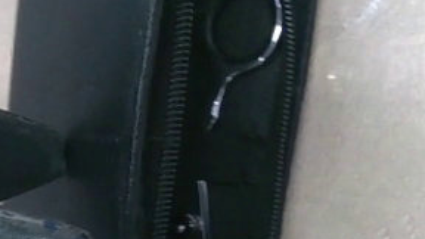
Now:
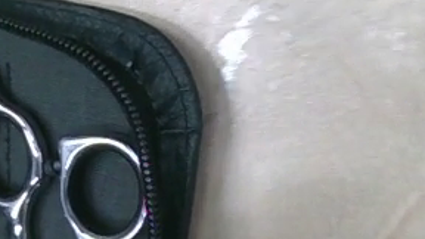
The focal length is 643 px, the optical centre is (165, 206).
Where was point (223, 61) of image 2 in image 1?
out of view
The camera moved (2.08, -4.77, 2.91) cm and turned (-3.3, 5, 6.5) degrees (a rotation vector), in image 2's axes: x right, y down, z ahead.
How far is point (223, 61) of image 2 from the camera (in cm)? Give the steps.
Match in image 1: out of view, so can't triangulate
Estimated depth ≈ 14.7 cm
